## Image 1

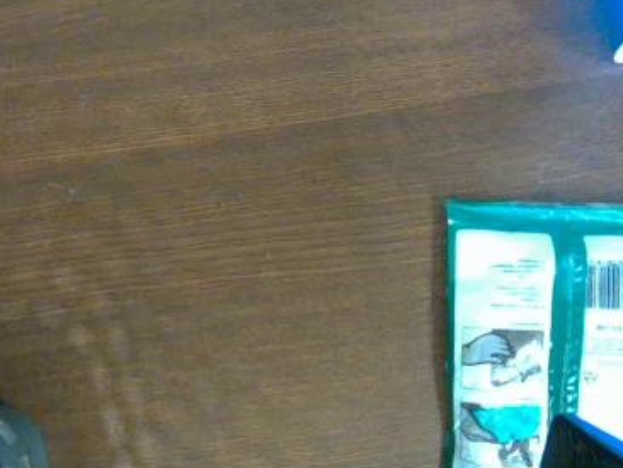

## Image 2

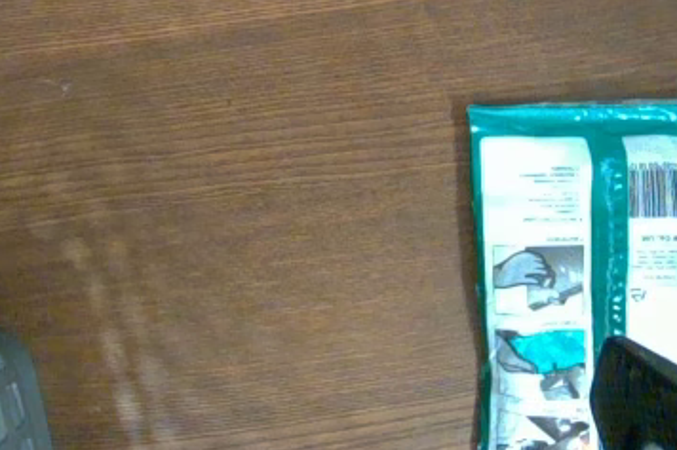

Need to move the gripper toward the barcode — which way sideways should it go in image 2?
right

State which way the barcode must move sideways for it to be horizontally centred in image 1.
left

